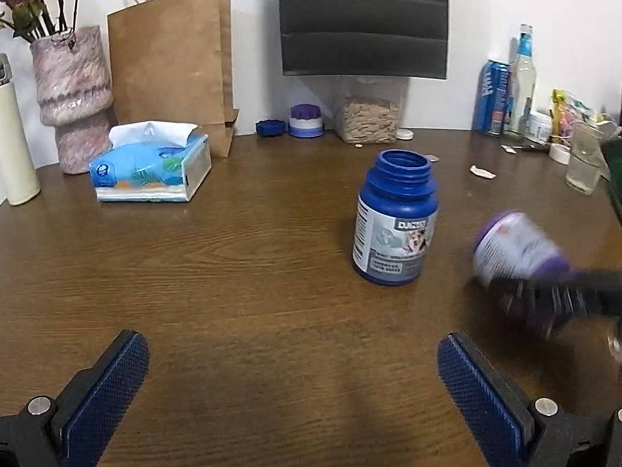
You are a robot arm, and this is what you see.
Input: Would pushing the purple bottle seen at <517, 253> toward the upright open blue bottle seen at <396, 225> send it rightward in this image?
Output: no
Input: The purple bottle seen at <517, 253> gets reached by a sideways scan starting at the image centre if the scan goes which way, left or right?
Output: right
